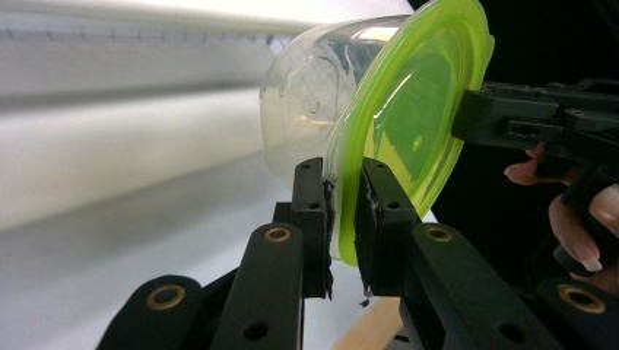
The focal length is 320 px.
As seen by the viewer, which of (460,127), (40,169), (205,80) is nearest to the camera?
(460,127)

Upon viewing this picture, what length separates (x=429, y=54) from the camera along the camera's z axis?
132 millimetres

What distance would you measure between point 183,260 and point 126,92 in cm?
16.5

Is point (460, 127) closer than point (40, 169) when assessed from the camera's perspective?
Yes

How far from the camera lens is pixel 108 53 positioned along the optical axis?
0.302m

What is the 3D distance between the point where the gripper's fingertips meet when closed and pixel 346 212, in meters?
0.013

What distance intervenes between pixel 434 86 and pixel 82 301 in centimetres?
26.6

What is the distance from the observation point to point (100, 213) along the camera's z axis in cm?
25.2

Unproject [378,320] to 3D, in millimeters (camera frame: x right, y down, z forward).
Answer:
(88, 184, 401)

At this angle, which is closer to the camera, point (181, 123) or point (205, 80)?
point (181, 123)

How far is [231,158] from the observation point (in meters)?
0.336

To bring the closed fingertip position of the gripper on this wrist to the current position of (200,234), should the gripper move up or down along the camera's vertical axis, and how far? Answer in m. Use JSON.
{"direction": "down", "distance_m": 0.047}

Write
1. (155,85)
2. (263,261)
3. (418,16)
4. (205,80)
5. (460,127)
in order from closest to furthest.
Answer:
(263,261)
(418,16)
(460,127)
(155,85)
(205,80)

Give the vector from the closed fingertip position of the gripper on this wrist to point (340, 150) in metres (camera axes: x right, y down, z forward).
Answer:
(0.000, -0.015, -0.017)

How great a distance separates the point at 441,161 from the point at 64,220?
0.871 ft

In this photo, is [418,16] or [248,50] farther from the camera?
[248,50]

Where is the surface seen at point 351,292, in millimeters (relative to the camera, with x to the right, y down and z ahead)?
(48, 137, 370)

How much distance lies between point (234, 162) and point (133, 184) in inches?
4.29

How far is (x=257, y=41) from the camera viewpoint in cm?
44.6

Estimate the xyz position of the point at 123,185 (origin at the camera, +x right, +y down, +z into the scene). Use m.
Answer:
(-0.154, 0.009, 0.261)

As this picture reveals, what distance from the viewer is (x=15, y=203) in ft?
0.704

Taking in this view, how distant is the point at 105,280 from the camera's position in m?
0.236

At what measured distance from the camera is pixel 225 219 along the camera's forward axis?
316 millimetres

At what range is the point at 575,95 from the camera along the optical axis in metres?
0.158

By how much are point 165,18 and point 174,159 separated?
0.605ft

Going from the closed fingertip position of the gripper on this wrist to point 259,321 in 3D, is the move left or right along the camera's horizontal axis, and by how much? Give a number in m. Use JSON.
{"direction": "left", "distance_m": 0.017}

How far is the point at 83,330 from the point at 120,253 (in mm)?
56
